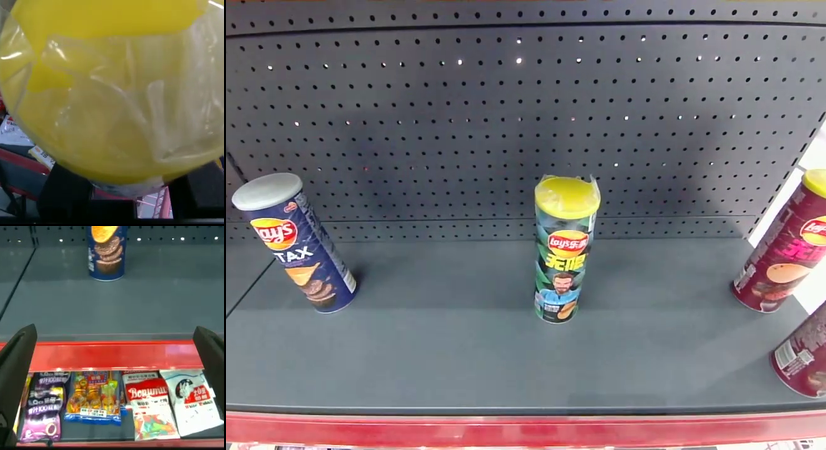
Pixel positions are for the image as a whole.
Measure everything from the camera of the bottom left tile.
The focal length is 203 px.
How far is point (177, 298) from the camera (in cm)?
31.3
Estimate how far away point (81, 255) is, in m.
0.417
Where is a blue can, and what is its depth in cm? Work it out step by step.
Location: (106, 254)
Endpoints: (88, 253), (124, 253)
Apparent span = 124 - 88 = 36 px
Physical span: about 5.9 cm
Depth = focal length * physical span / apparent span = 203 * 5.9 / 36 = 33.3 cm
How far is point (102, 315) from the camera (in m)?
0.284
